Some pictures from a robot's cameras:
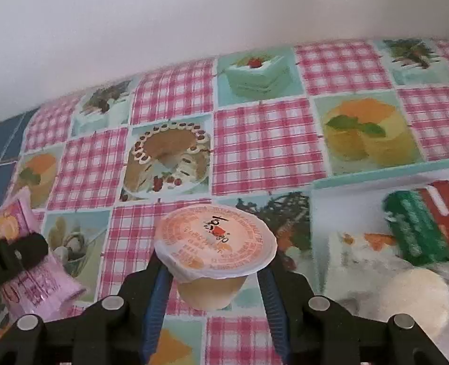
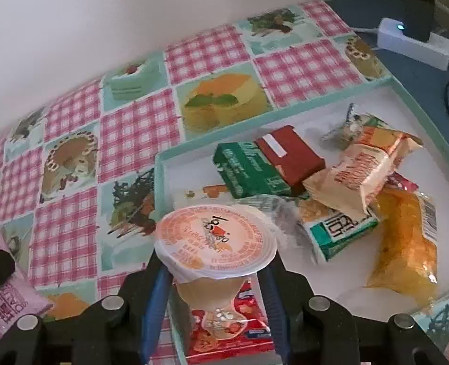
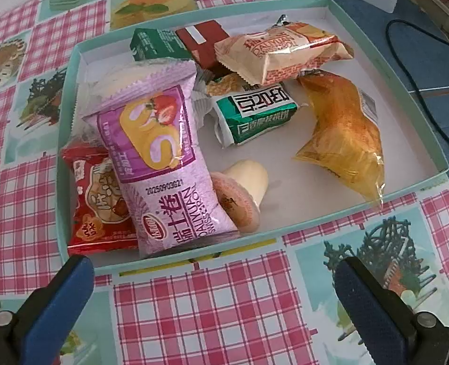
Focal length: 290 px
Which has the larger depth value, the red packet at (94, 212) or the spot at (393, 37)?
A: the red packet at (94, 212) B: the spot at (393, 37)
B
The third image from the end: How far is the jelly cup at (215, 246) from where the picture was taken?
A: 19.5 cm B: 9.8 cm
B
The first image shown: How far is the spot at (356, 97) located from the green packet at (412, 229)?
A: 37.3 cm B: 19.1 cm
B
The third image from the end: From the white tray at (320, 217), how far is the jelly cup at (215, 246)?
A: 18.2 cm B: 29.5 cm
A
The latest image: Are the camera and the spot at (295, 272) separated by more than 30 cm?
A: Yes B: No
B
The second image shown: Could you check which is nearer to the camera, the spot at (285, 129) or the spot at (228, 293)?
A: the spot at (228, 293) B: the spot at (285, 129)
A
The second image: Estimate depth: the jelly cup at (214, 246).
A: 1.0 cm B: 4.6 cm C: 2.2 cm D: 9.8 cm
D
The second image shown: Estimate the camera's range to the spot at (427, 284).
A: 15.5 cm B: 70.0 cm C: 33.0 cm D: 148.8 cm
A
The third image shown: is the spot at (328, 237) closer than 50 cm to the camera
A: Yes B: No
A
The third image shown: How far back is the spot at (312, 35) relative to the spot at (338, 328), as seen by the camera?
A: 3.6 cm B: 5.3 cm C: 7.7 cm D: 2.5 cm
D
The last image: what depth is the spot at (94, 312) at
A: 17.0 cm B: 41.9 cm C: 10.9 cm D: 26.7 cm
A
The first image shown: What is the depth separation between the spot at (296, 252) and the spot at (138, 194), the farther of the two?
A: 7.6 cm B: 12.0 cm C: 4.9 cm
A
